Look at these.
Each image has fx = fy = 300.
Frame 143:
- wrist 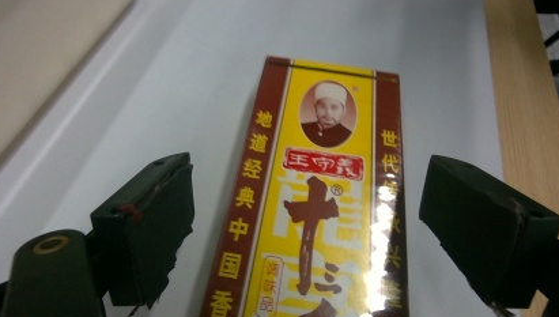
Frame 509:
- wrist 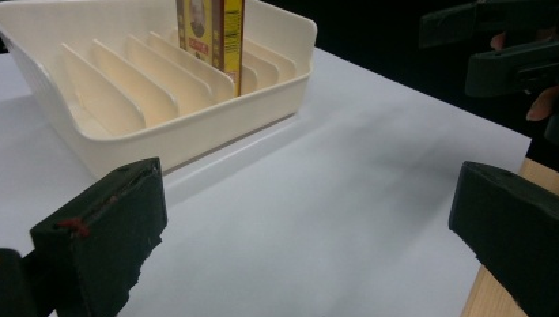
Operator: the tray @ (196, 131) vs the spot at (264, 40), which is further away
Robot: The spot at (264, 40)
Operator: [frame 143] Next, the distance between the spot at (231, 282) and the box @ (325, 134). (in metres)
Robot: 0.060m
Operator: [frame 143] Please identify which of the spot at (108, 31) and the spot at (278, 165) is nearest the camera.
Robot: The spot at (278, 165)
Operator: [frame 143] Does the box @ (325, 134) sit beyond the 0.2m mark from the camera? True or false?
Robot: False
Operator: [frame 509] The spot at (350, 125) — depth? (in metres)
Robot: 0.330m
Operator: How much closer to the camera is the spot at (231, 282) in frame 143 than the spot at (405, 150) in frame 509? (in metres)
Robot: 0.225m
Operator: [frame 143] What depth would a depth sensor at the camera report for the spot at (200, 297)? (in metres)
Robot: 0.103m
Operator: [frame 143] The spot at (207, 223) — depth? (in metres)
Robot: 0.116m
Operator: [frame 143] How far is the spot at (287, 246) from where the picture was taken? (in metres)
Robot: 0.089m
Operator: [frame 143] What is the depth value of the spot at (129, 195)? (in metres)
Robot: 0.070m
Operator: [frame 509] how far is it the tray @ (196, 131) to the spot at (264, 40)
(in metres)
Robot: 0.167m
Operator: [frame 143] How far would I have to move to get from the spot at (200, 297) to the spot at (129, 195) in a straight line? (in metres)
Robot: 0.053m
